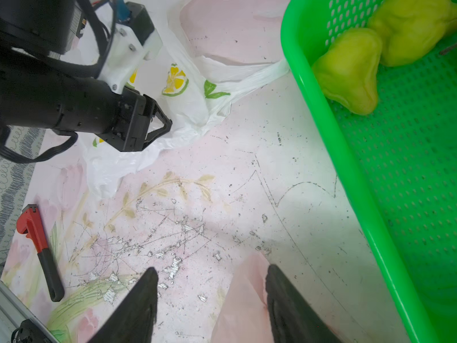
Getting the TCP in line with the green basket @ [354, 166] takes 122 mm to the right and 16 mm up.
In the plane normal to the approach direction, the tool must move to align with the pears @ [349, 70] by 150 mm to the right and 83 mm up.
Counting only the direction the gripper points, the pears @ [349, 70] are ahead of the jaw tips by 168 mm.
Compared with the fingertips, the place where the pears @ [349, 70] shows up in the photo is higher.
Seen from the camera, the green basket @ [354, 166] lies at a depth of 163 mm.
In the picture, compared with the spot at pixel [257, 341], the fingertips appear higher.
